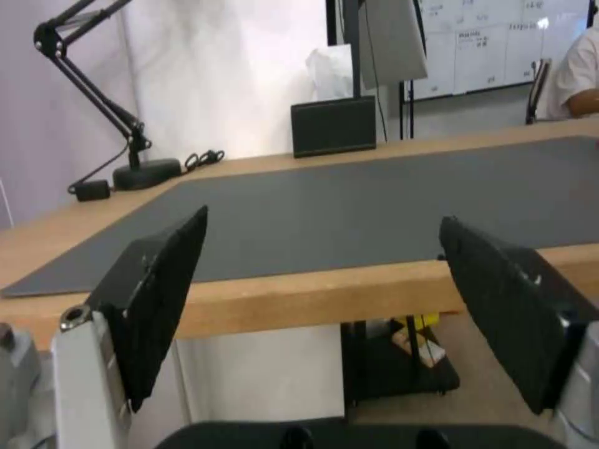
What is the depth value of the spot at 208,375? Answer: The spot at 208,375 is at a depth of 105.0 centimeters.
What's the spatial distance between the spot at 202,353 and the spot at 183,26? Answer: From the spot at 202,353 to the spot at 183,26 it is 76.5 centimeters.
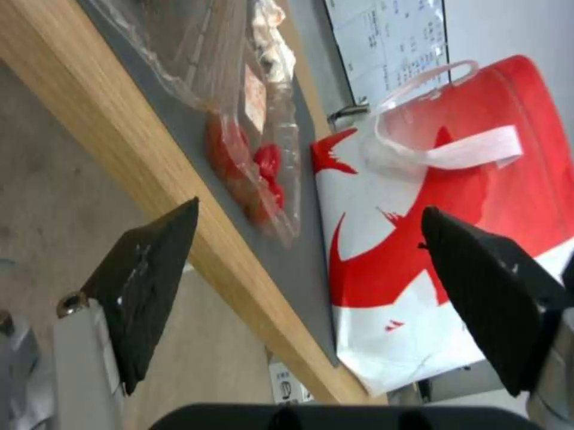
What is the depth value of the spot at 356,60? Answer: The spot at 356,60 is at a depth of 297.6 centimeters.
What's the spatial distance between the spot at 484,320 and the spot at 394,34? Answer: From the spot at 484,320 to the spot at 394,34 it is 315.9 centimeters.
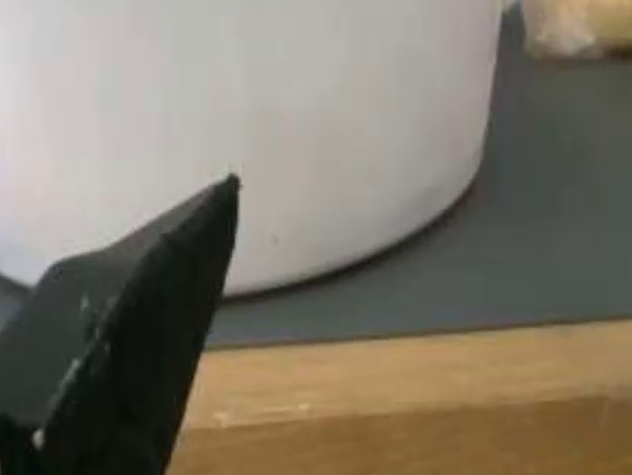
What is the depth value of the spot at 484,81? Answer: The spot at 484,81 is at a depth of 24.8 centimeters.
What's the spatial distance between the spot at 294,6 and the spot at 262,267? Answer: From the spot at 294,6 to the spot at 262,267 it is 5.9 centimeters.
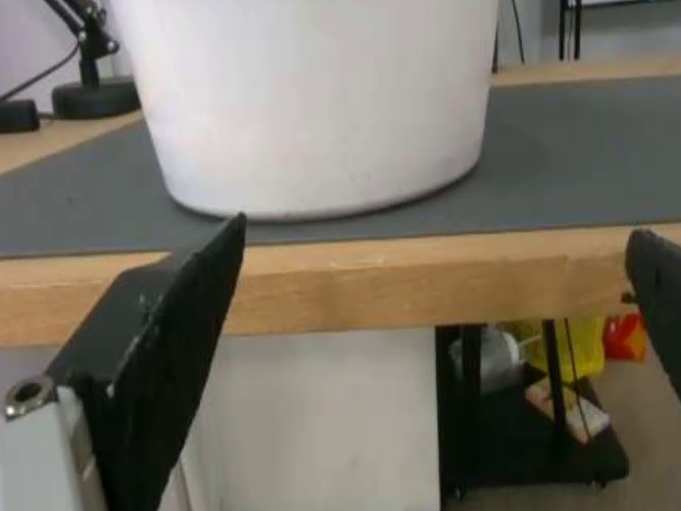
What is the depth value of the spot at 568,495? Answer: The spot at 568,495 is at a depth of 110.6 centimeters.
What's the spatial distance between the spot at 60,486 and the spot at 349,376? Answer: From the spot at 60,486 to the spot at 349,376 it is 97.2 centimeters.
